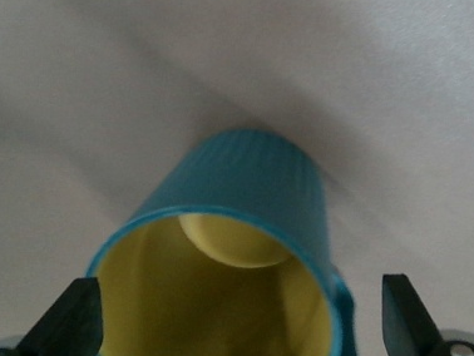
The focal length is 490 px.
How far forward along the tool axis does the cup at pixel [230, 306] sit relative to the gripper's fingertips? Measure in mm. 43 mm more.
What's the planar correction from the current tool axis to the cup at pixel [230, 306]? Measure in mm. Go 8 mm to the left and 31 mm down.
